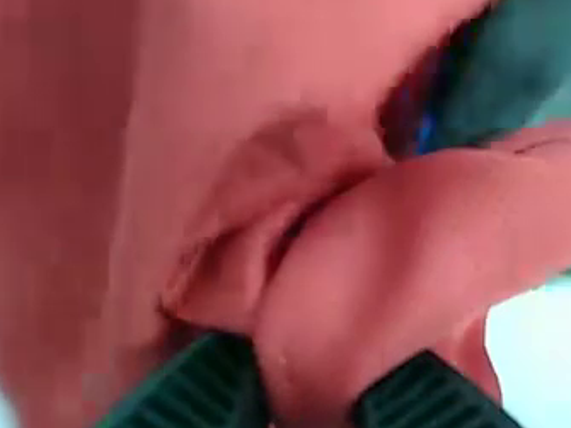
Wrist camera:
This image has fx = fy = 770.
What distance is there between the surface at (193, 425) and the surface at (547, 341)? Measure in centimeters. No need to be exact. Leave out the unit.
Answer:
16
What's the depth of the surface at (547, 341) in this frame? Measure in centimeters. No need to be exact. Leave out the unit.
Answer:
23
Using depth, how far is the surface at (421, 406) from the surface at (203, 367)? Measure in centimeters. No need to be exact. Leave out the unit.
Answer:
3
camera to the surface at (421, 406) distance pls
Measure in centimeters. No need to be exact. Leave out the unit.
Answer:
10
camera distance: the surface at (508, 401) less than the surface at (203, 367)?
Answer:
no
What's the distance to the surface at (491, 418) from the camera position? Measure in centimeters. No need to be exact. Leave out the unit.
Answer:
10
